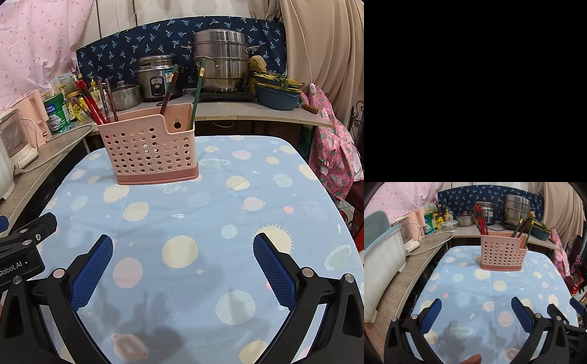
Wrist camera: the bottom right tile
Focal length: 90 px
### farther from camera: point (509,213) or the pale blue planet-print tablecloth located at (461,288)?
Point (509,213), by depth.

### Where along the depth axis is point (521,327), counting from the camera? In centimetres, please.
About 17.9 centimetres from the camera.

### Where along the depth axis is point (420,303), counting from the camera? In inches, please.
It's 9.3 inches away.

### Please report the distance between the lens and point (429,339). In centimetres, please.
It's about 15.7 centimetres away.

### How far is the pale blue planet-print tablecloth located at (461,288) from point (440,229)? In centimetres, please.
Just about 72.2 centimetres.

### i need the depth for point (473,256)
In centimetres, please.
It's roughly 42.6 centimetres from the lens.

